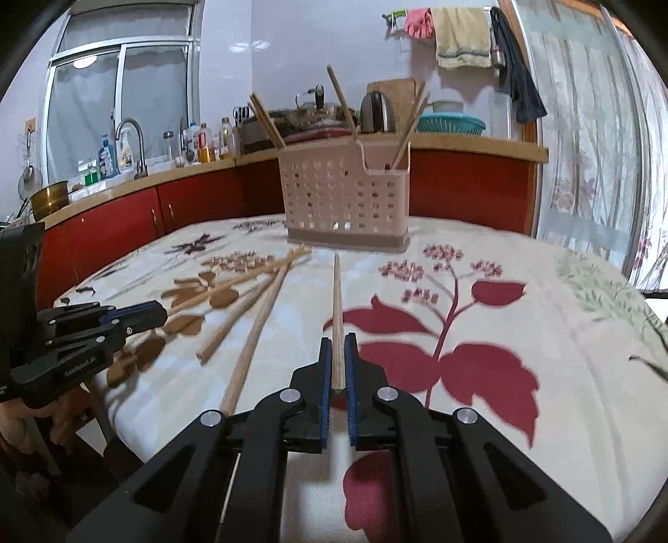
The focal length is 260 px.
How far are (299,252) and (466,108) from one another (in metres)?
1.063

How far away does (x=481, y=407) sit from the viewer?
0.115m

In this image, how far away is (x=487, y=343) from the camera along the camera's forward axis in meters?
0.160

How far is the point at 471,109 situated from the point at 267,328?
3.902 feet

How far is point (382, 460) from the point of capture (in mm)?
99

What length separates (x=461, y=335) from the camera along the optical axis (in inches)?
6.81

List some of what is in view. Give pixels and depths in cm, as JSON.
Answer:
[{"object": "red kitchen counter", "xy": [166, 200], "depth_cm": 76.5}]

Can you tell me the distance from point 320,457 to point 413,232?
1.189 ft

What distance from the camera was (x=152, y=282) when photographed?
11.63 inches

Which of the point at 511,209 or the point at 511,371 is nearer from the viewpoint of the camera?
the point at 511,371

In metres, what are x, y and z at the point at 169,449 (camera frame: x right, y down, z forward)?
(-0.046, 0.046, 0.047)

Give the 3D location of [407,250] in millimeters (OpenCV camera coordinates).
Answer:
(94, -41, 332)

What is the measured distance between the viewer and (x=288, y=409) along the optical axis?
0.238 feet

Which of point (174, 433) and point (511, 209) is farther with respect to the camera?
point (511, 209)

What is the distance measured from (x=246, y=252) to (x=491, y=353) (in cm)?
34.1

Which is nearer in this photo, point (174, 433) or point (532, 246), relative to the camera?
point (174, 433)

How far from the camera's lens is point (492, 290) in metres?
0.226

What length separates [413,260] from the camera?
0.300 m
